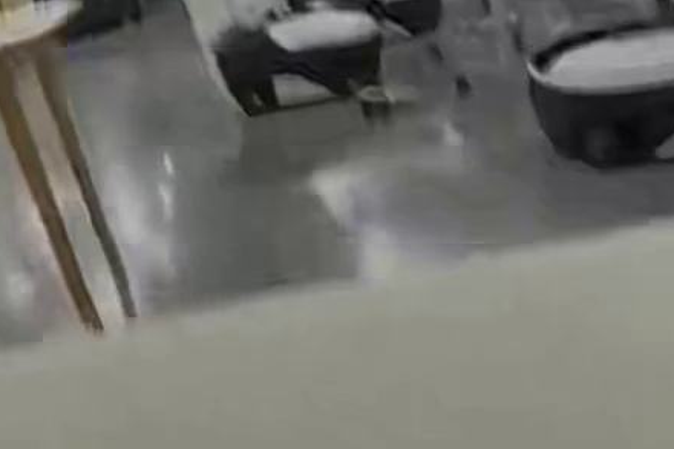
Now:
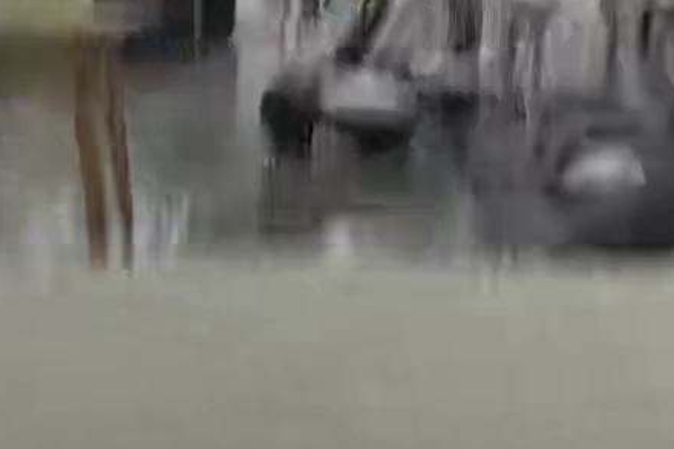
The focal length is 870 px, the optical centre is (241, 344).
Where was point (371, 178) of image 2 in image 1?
[348, 109]
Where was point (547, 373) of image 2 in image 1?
[610, 403]
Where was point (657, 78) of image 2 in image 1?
out of view
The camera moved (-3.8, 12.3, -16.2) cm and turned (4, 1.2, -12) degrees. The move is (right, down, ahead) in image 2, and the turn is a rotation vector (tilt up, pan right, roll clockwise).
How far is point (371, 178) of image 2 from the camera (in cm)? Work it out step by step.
Match in image 1: (348, 109)
Lens distortion: too large to triangulate
Estimated depth ≈ 369.8 cm
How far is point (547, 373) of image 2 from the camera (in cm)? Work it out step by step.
Match in image 1: (610, 403)
Lens distortion: too large to triangulate
Estimated depth ≈ 81.5 cm
